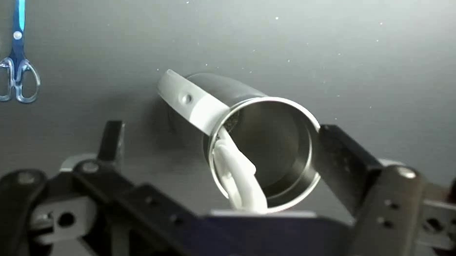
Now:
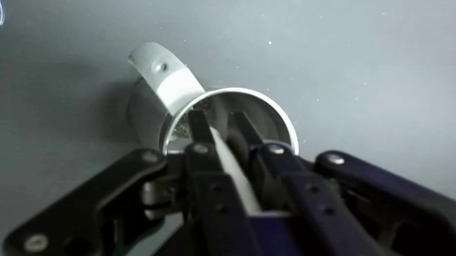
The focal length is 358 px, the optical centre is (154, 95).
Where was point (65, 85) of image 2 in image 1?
[108, 117]
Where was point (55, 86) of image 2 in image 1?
[100, 121]
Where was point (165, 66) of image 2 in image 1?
[189, 97]
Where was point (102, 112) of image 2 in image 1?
[147, 130]
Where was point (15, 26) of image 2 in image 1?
[50, 82]
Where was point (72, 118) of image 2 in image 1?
[123, 143]
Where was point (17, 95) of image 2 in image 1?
[72, 139]
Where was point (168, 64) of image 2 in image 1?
[191, 95]
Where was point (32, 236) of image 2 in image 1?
on the gripper
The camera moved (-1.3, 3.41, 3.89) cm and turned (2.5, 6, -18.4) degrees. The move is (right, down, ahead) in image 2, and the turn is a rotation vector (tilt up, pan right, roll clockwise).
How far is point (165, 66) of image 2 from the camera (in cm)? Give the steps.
Same point in image 1: (189, 97)
Lens distortion: small
With the camera's turn undone = (189, 97) rotated by (-2.5, -6, 18.4) degrees = (147, 117)
Disparity in y = 117 - 66 = 51 px
Pixels from centre = 117 - 95 = 22 px
Depth = (focal length * move down - pixels from centre * move ahead) / disparity = (358 * 3.41 - 22 * 3.89) / 51 = (1220.78 - 85.58) / 51 = 1135.2 / 51 = 22.3 cm
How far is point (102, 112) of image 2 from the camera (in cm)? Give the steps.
Same point in image 1: (147, 130)
Lens distortion: small
With the camera's turn undone = (147, 130) rotated by (-2.5, -6, 18.4) degrees = (96, 136)
Disparity in y = 136 - 112 = 24 px
Pixels from centre = 136 - 95 = 41 px
Depth = (focal length * move down - pixels from centre * move ahead) / disparity = (358 * 3.41 - 41 * 3.89) / 24 = (1220.78 - 159.49) / 24 = 1061.29 / 24 = 44.2 cm
